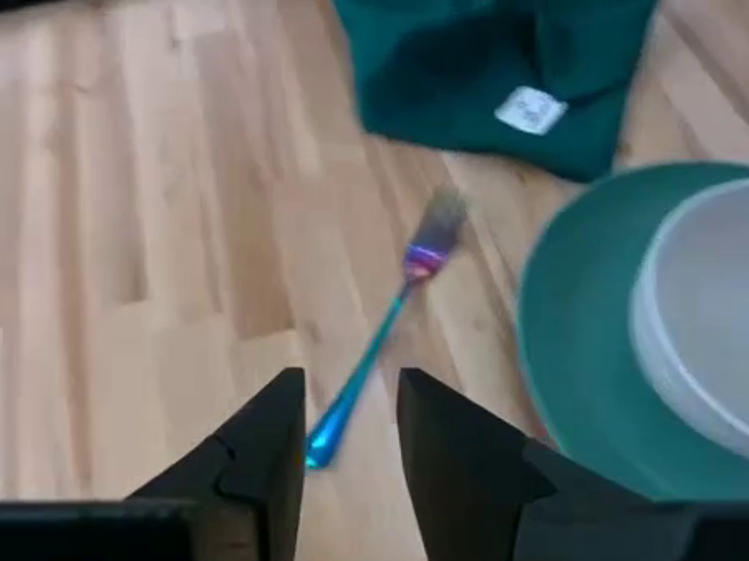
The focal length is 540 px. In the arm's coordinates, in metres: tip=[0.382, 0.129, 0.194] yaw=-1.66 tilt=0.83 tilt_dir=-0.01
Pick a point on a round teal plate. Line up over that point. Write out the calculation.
Round teal plate: pixel (615, 429)
Spot straight below the gripper: (366, 511)
Gap right in the picture ≈ 0.143 m
Gap up in the picture ≈ 0.040 m
Picture right, in the arm's axes = (cos(yaw), sin(yaw)) = (cos(-1.66), sin(-1.66)) = (-0.089, -0.996)
Picture up, in the arm's axes = (-sin(yaw), cos(yaw)) = (0.996, -0.089)
Move = gap right × picture right + gap up × picture up = 0.143 × (-0.089, -0.996) + 0.040 × (0.996, -0.089) = (0.027, -0.146) m
Target = tip + move = (0.382, 0.129) + (0.027, -0.146) = (0.409, -0.017) m
Length of the move = √(0.027² + (-0.146)²) = 0.148 m
Lined up before the move (within 0.02 m)? 0.148 ≥ 0.02, so no
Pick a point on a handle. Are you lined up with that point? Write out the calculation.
Handle: pixel (328, 431)
Spot straight below the gripper: (366, 511)
Gap right in the picture ≈ -0.019 m
Gap up in the picture ≈ 0.043 m
Picture right, in the arm's axes = (cos(yaw), sin(yaw)) = (cos(-1.66), sin(-1.66)) = (-0.089, -0.996)
Picture up, in the arm's axes = (-sin(yaw), cos(yaw)) = (0.996, -0.089)
Move = gap right × picture right + gap up × picture up = -0.019 × (-0.089, -0.996) + 0.043 × (0.996, -0.089) = (0.045, 0.015) m
Target = tip + move = (0.382, 0.129) + (0.045, 0.015) = (0.427, 0.144) m
Length of the move = √(0.045² + 0.015²) = 0.047 m
Lined up (within 0.02 m)? 0.047 ≥ 0.02, so no
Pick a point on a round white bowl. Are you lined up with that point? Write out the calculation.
Round white bowl: pixel (733, 316)
Spot straight below the gripper: (366, 511)
Gap right in the picture ≈ 0.215 m
Gap up in the picture ≈ 0.098 m
Picture right, in the arm's axes = (cos(yaw), sin(yaw)) = (cos(-1.66), sin(-1.66)) = (-0.089, -0.996)
Picture up, in the arm's axes = (-sin(yaw), cos(yaw)) = (0.996, -0.089)
Move = gap right × picture right + gap up × picture up = 0.215 × (-0.089, -0.996) + 0.098 × (0.996, -0.089) = (0.078, -0.223) m
Target = tip + move = (0.382, 0.129) + (0.078, -0.223) = (0.460, -0.094) m
Length of the move = √(0.078² + (-0.223)²) = 0.236 m
Lined up (within 0.02 m)? 0.236 ≥ 0.02, so no
